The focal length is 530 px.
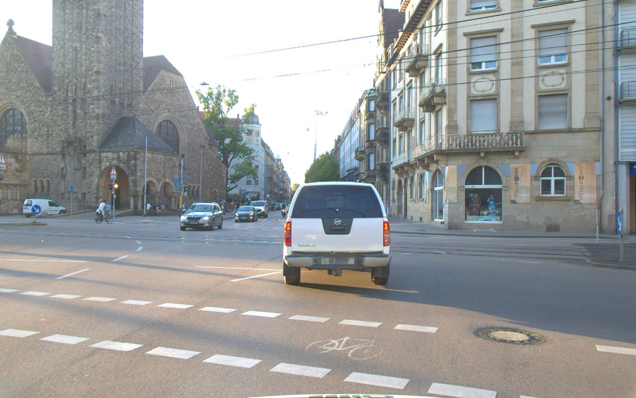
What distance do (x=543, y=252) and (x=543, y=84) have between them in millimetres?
17648

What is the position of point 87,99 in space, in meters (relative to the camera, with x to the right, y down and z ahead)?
(-26.05, -10.19, 59.20)

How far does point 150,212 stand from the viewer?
55806 mm

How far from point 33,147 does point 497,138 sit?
53.6m

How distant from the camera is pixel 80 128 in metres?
59.6

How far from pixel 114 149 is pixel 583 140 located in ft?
152

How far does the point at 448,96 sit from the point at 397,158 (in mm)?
13918

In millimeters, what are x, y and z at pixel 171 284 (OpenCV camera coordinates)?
(-2784, 1552, 9817)

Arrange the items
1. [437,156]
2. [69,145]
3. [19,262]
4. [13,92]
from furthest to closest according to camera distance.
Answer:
[13,92] > [69,145] > [437,156] > [19,262]

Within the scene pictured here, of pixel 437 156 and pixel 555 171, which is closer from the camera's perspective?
pixel 555 171

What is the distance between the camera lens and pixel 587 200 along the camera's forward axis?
30.3 m

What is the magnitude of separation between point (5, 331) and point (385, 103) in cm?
5293

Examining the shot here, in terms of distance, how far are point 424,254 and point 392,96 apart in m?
41.4

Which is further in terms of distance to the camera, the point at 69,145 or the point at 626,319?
the point at 69,145

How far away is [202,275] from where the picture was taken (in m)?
11.0

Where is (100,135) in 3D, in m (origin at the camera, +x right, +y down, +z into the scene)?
(-24.48, -6.33, 58.89)

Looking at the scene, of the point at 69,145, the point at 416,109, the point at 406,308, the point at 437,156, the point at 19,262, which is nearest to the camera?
the point at 406,308

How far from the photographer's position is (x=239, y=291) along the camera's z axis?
9128mm

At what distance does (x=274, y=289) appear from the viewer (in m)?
9.18

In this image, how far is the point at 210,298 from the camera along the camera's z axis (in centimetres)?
852

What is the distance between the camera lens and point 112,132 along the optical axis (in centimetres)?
6023

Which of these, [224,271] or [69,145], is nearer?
[224,271]

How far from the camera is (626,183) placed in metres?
29.8
